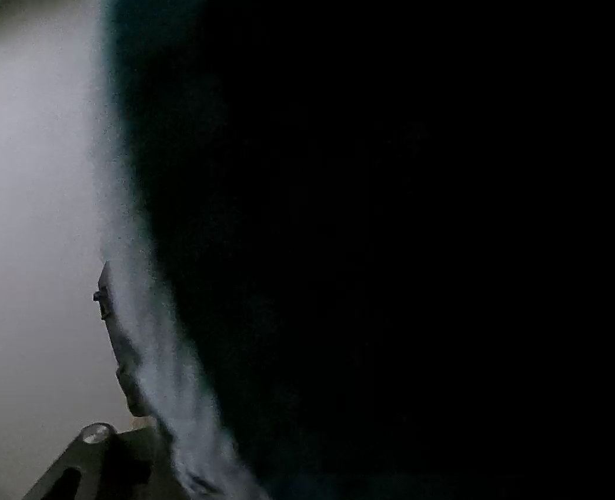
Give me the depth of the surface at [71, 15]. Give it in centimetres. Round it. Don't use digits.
one hundred twenty-seven centimetres

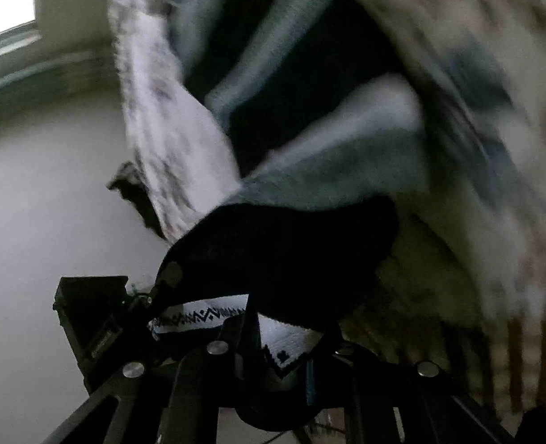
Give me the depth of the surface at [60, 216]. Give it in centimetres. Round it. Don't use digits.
one hundred forty-five centimetres

